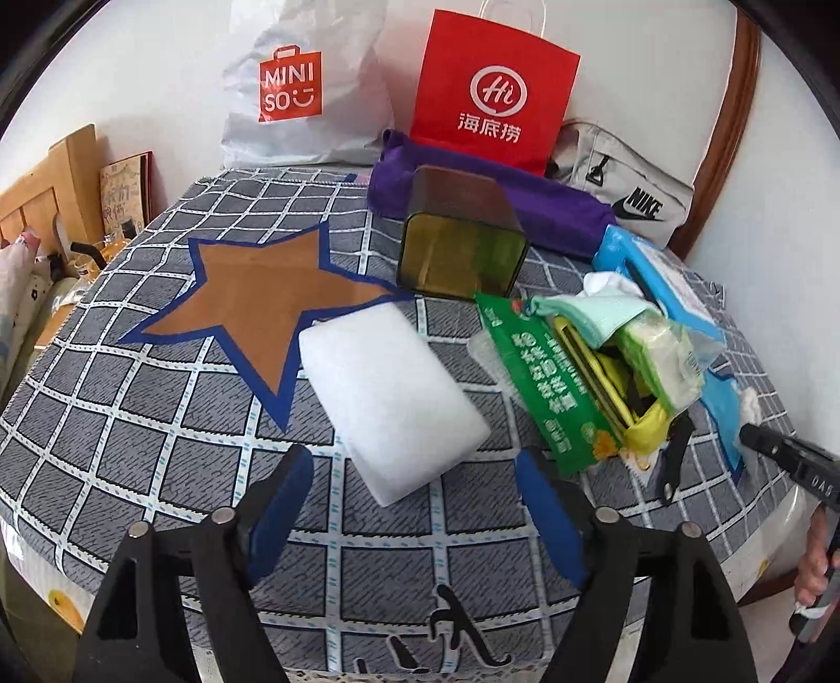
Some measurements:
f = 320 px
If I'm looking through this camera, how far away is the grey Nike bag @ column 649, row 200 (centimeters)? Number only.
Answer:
41.8
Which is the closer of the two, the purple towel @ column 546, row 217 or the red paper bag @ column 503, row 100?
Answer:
purple towel
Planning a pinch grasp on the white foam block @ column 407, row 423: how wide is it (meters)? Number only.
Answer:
0.052
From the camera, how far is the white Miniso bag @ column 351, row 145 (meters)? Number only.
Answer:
0.351
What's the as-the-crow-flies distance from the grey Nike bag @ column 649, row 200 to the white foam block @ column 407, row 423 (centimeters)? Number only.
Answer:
61.7
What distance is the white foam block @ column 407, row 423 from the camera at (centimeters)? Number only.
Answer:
12.1
